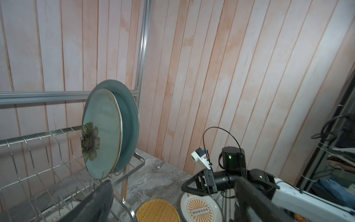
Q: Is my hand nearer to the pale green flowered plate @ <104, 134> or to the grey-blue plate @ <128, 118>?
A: the grey-blue plate
